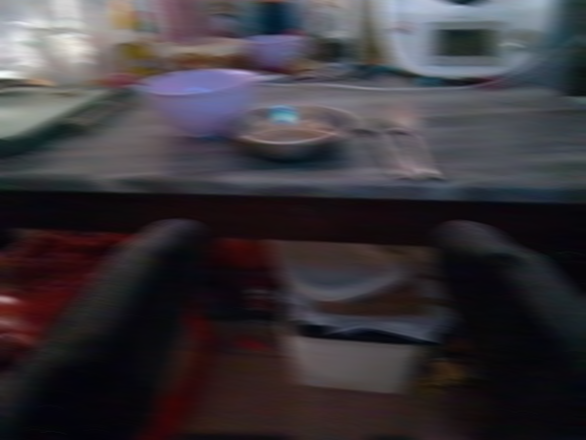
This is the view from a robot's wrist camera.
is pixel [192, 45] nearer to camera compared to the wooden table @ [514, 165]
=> No.
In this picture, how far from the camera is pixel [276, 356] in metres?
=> 0.977
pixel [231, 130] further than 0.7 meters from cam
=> No.
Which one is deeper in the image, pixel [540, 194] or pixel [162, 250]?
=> pixel [540, 194]
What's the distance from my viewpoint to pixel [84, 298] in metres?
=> 0.063
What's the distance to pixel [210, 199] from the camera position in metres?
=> 0.378
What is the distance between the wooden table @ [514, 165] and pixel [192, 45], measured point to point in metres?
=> 0.605
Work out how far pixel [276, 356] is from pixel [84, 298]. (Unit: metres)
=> 0.980
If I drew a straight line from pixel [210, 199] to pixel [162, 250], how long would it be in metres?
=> 0.308
